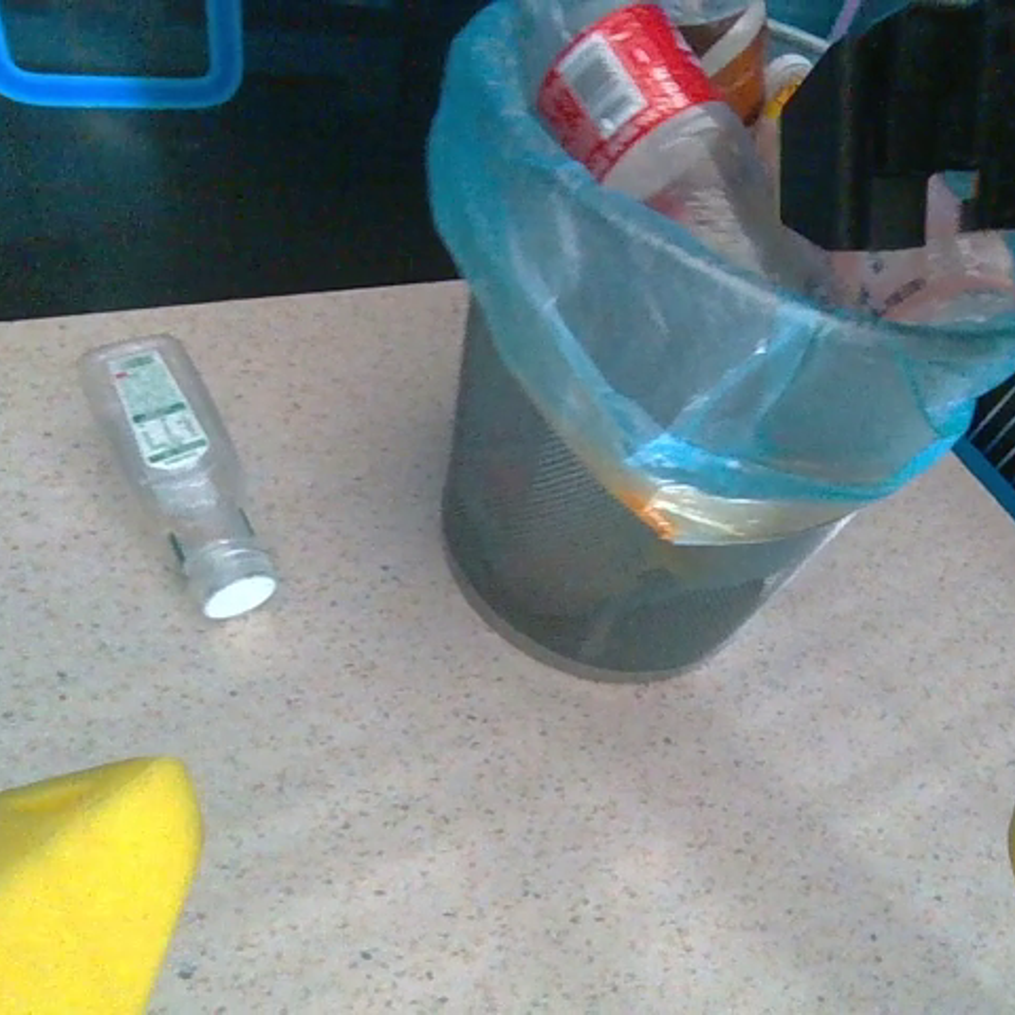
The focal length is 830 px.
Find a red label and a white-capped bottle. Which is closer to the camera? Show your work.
Red label: at (629, 72), depth ≈ 30.0 cm
White-capped bottle: at (151, 400), depth ≈ 44.1 cm
Compare the depths: 30.0 < 44.1
Answer: red label
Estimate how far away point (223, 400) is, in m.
0.53
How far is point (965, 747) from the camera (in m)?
0.52
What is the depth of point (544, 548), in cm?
39.7
